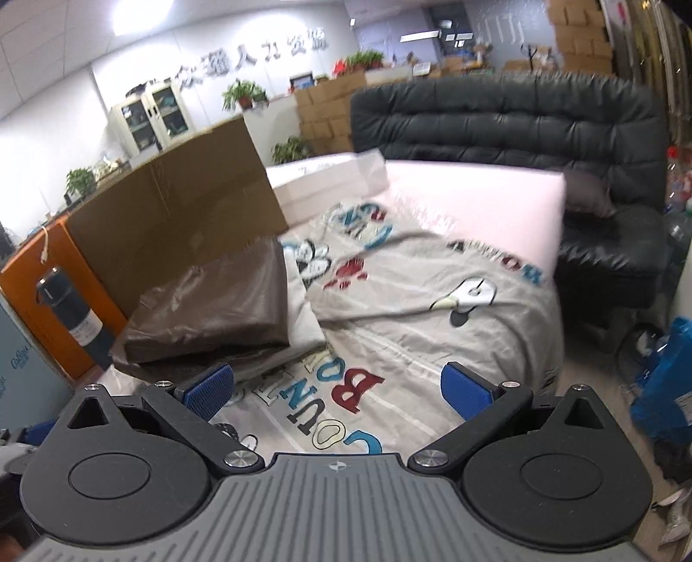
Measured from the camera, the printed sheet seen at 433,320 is 13 in away.
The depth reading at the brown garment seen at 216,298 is 14 in.
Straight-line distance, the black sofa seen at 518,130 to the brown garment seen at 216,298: 56 in.
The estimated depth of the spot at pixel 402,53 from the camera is 210 in.
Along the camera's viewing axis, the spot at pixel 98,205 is 18 in out.
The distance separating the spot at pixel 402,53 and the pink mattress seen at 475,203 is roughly 268 in.
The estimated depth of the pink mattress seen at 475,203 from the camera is 22 in.
